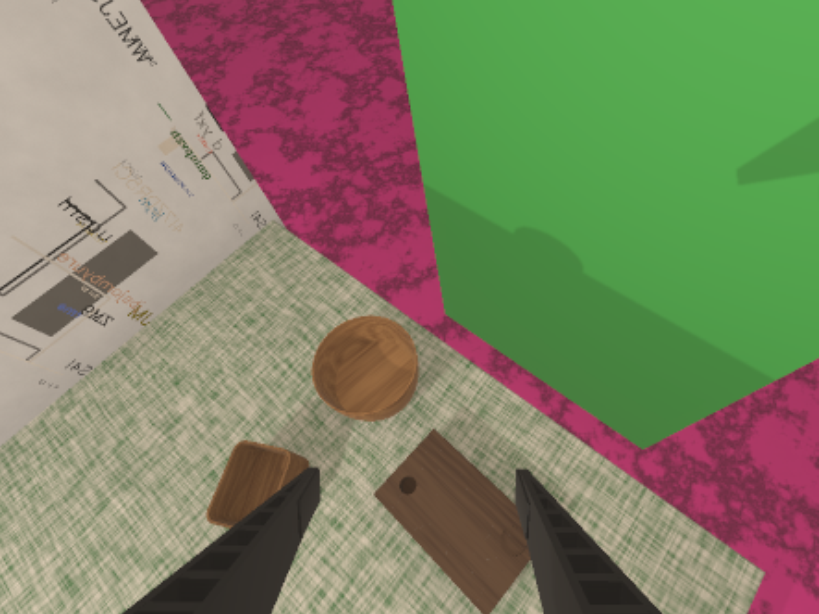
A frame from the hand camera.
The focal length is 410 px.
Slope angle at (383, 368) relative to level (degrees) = 0
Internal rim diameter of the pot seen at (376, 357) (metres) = 0.120
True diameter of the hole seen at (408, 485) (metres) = 0.018
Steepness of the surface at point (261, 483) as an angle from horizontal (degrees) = 0
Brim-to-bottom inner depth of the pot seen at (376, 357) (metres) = 0.057
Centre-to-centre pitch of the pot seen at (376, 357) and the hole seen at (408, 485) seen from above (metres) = 0.141
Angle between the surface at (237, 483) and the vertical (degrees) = 1
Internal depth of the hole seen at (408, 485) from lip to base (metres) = 0.019
